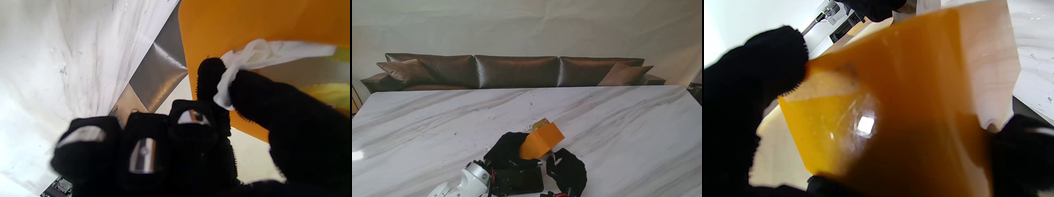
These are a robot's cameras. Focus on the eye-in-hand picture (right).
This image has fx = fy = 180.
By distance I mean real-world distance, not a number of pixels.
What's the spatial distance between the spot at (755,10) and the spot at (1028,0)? About 136.0 cm apart.
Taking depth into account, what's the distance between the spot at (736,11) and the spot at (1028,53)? Looks like 140.5 cm.
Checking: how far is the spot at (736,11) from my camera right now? 105.1 cm, roughly.
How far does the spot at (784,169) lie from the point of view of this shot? Maybe 84.1 cm.
